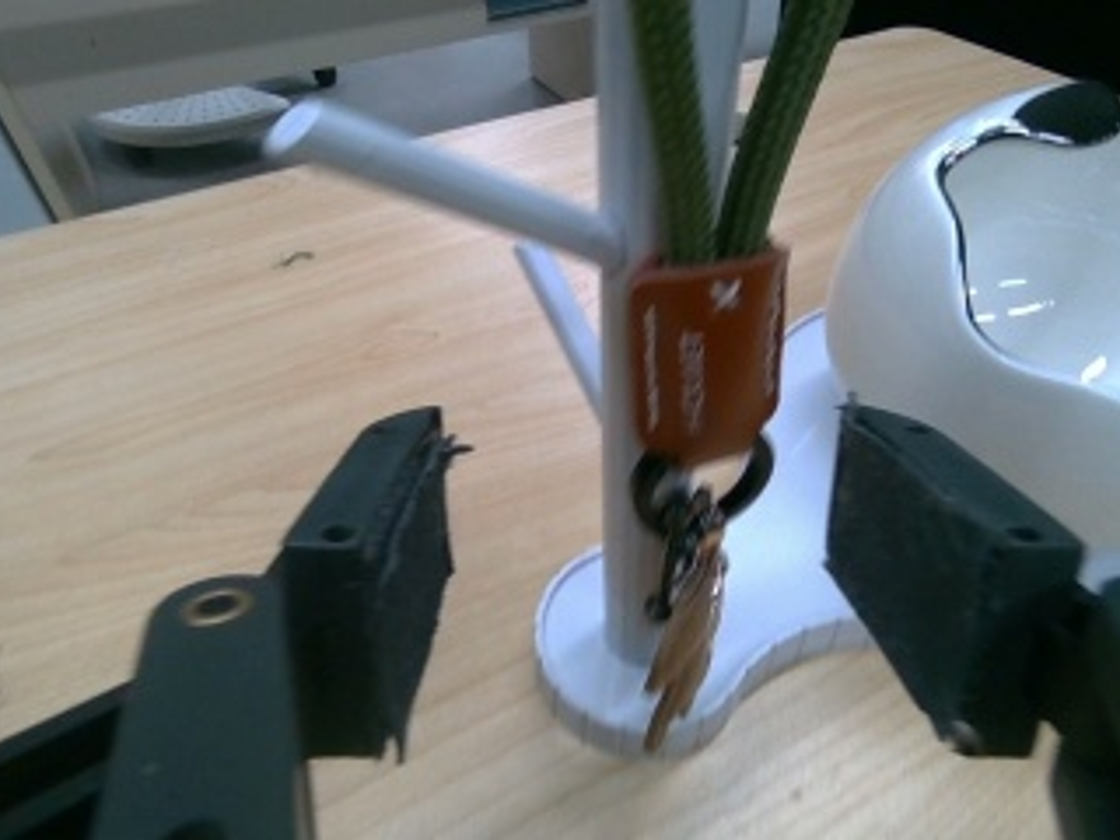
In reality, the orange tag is 2.3 cm wide.
